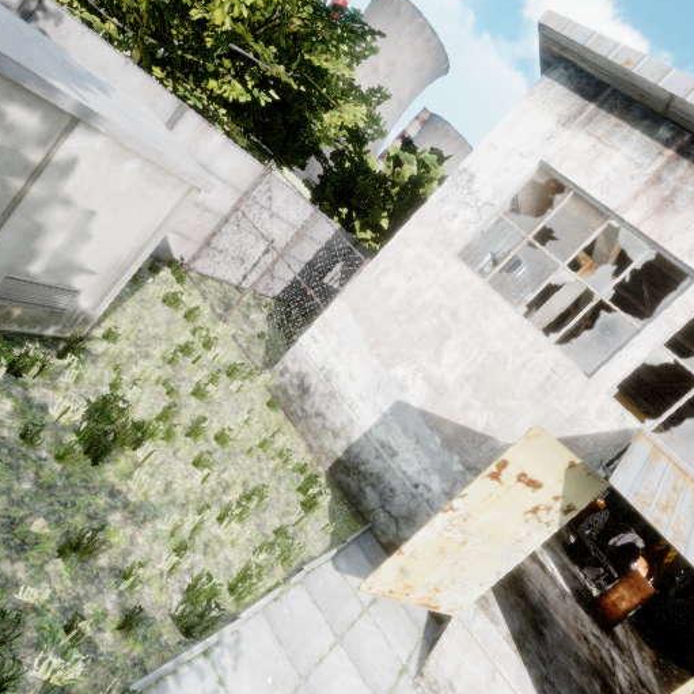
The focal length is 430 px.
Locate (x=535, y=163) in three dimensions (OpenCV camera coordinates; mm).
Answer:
(3938, -3817, 8562)

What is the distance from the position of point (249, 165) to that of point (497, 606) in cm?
1243

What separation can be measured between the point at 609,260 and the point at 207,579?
446 inches

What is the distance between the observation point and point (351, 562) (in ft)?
26.8

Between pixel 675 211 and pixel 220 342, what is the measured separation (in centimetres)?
1011

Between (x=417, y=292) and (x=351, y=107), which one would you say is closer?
(x=417, y=292)

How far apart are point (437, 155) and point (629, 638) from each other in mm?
24050

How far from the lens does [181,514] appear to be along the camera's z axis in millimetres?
6040

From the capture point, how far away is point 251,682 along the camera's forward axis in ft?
17.4

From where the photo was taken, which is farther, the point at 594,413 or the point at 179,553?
the point at 594,413

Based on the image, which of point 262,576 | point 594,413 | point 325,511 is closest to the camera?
point 262,576

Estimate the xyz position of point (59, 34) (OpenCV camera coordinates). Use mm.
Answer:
(-4734, -5193, 7383)

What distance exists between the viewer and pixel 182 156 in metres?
6.46

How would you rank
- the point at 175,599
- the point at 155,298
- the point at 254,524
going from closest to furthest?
1. the point at 175,599
2. the point at 254,524
3. the point at 155,298

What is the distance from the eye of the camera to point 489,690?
302 inches

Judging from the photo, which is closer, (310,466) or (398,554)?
(398,554)

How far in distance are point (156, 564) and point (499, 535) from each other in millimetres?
5185

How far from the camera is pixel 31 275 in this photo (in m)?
6.13

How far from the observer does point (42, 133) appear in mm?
4941

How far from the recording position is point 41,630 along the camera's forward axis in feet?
14.3

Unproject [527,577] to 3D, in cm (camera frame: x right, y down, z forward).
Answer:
(531, 670, 1260)

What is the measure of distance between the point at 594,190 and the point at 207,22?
8.66 metres

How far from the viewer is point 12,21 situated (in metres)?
5.36
